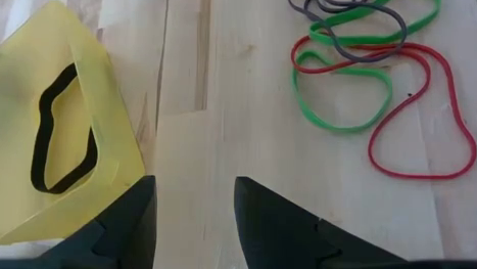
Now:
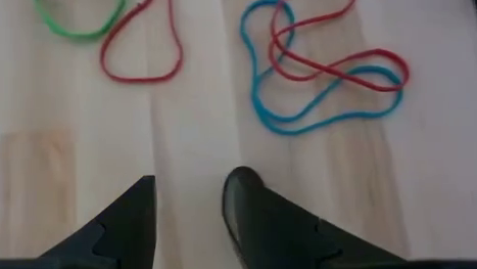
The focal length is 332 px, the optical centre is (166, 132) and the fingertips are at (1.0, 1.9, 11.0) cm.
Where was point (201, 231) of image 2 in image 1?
out of view
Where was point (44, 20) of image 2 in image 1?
[306, 115]
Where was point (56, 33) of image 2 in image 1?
[319, 126]
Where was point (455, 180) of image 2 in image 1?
out of view
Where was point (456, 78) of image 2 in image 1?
out of view
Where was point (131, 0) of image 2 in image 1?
[400, 91]
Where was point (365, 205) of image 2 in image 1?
out of view
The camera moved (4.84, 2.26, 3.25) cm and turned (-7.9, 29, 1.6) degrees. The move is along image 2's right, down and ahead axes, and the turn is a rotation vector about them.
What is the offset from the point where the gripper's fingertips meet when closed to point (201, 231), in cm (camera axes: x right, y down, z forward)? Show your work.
Same point in image 1: out of view, so can't triangulate
Depth: about 17.1 cm
Right of the camera = (x - centre x) * depth / focal length = (201 - 166) * 17.1 / 332 = 1.8 cm
Down from the camera = (y - centre y) * depth / focal length = (231 - 132) * 17.1 / 332 = 5.1 cm
Offset = (right, down, depth) - fingertips = (1.8, 5.1, 17.1) - (1.0, 1.9, 11.0) = (0.8, 3.2, 6.1) cm
Between the fingers? no
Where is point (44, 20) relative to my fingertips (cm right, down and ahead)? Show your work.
Same point in image 1: (306, 115)
Lens distortion: small
With the camera's turn undone = (306, 115) rotated by (7.9, -29, -1.6) degrees = (130, 69)
Disparity in x = 130 - 44 = 86 px
Pixels from centre = 130 - 166 = -36 px
Depth = (focal length * move right - pixels from centre * move ahead) / disparity = (332 * 4.84 - (-36) * 3.25) / 86 = (1606.88 - (-117)) / 86 = 1723.88 / 86 = 20.0 cm
Right of the camera = (x - centre x) * depth / focal length = (44 - 166) * 20.0 / 332 = -7.3 cm
Down from the camera = (y - centre y) * depth / focal length = (20 - 132) * 20.0 / 332 = -6.7 cm
Offset = (right, down, depth) - fingertips = (-7.3, -6.7, 20.0) - (1.0, 1.9, 11.0) = (-8.3, -8.6, 9.0) cm
Between the fingers? no
